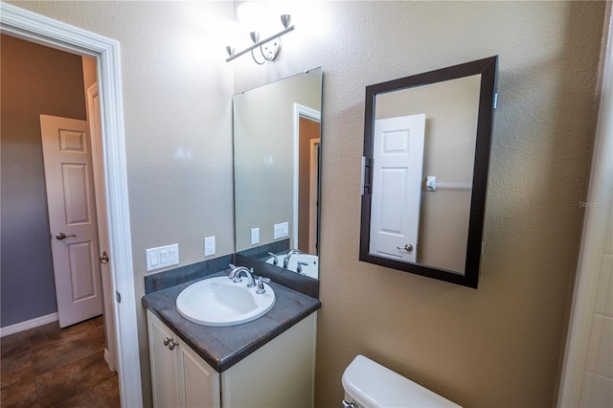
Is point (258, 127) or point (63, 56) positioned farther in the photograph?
point (63, 56)

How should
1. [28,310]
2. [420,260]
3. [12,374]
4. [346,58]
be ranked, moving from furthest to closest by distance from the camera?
1. [28,310]
2. [12,374]
3. [346,58]
4. [420,260]

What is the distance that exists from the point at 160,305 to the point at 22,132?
2288 mm

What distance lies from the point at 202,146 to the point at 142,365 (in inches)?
48.7

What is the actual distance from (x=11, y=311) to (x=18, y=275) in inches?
13.0

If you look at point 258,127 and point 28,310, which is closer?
point 258,127

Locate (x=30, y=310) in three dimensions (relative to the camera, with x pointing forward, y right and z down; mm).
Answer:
(2354, -2602, 1006)

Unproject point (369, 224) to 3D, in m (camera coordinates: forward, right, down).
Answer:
(1.03, 0.26, 0.09)

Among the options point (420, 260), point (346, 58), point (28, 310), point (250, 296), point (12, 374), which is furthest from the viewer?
point (28, 310)

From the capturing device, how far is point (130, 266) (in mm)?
1242

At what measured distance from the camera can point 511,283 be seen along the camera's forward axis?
81cm

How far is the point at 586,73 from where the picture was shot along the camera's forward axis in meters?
0.68

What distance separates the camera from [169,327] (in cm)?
110

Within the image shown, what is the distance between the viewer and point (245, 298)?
1333 mm

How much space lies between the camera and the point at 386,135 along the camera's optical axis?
3.22 feet

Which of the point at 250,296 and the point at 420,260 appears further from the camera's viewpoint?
the point at 250,296

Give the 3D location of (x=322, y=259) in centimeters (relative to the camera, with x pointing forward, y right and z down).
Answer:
(127, 8, 28)

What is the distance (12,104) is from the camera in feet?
6.96

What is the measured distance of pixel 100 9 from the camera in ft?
3.56

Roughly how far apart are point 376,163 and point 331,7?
761mm

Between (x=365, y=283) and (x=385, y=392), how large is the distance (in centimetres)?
40

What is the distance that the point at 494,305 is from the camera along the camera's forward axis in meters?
0.84

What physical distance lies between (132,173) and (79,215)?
5.86 ft
